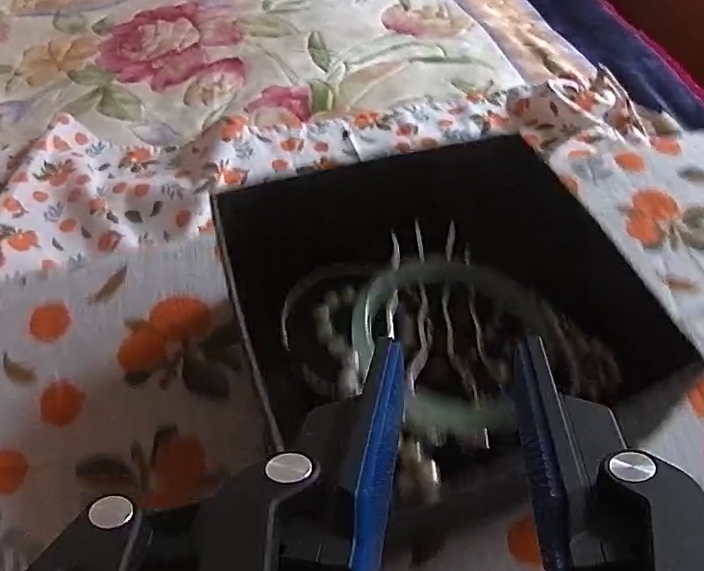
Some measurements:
What is the depth value of pixel x=264, y=271?

Approximately 22.8 centimeters

Compared with pixel x=469, y=176, is pixel x=401, y=539 farther from the camera?

No

How far is pixel x=401, y=539 away from pixel x=531, y=112?

Approximately 70.2 centimeters

What's the distance to pixel x=171, y=318 from the camera position?

Approximately 24.1 centimeters

Next: pixel x=322, y=424 or pixel x=84, y=4, which is closer to the camera?

Pixel x=322, y=424

Depth estimate for pixel x=531, y=112, please.

Approximately 75.2 centimeters

